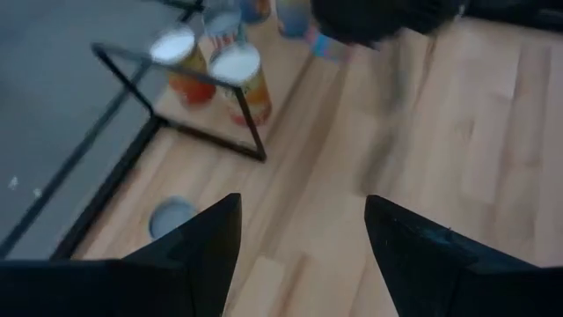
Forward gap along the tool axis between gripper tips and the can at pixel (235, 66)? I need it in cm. 27.2 cm
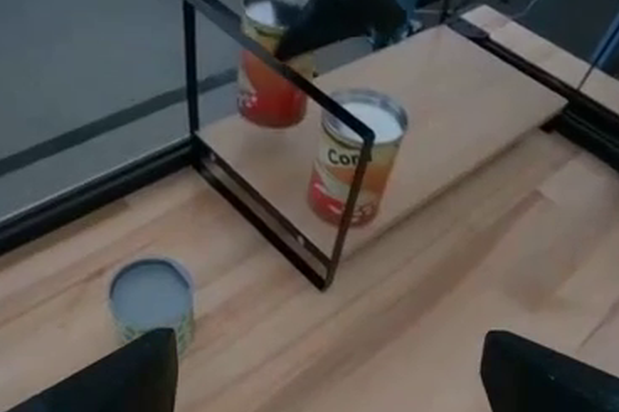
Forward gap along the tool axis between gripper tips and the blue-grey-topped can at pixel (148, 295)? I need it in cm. 28.4 cm
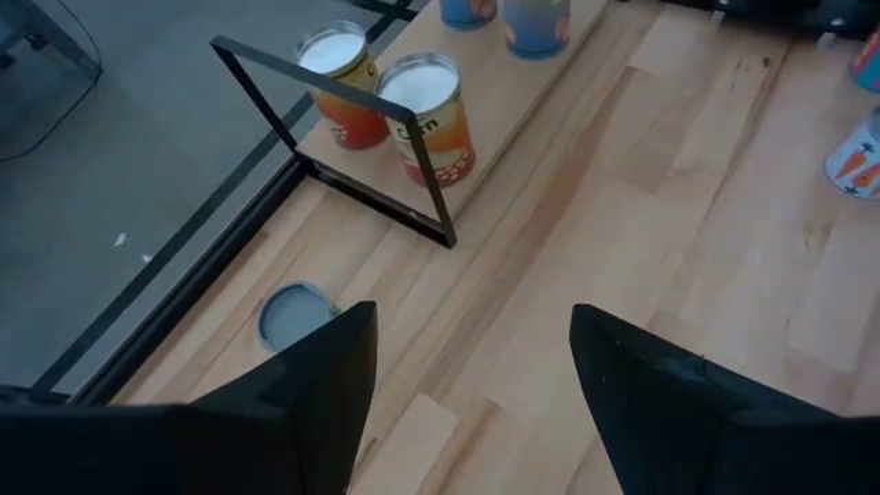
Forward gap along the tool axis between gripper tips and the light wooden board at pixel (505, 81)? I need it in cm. 40.4 cm
